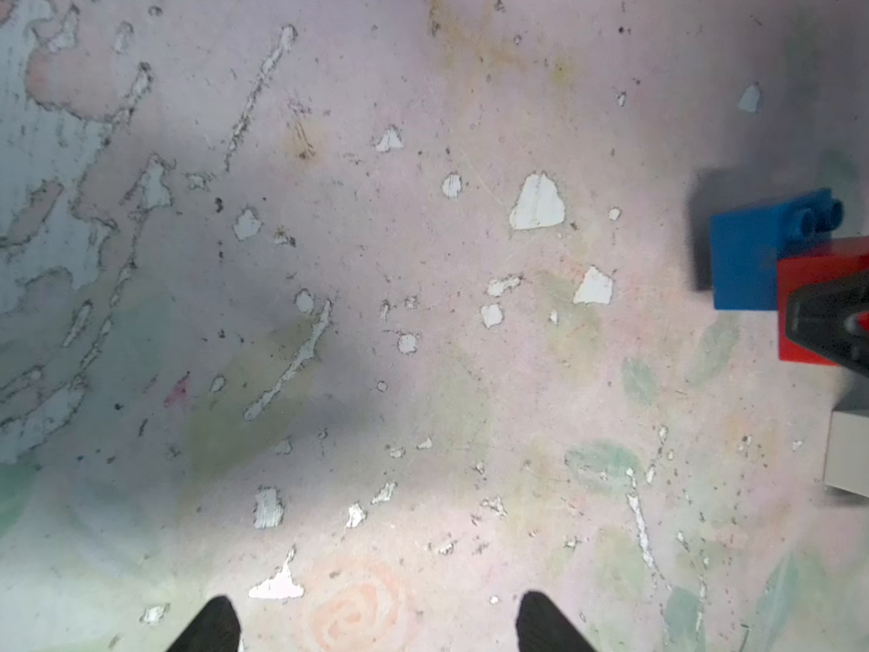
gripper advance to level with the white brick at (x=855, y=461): 3.7 in
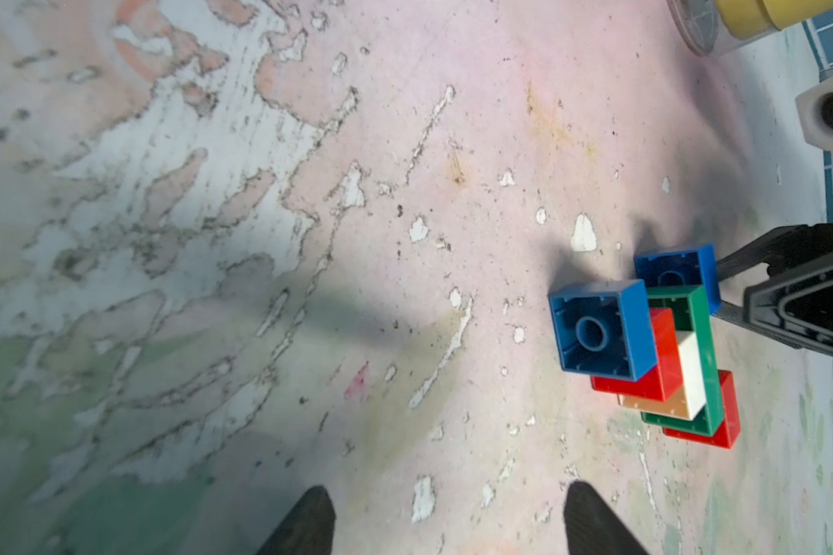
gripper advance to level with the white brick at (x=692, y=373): 2.8 in
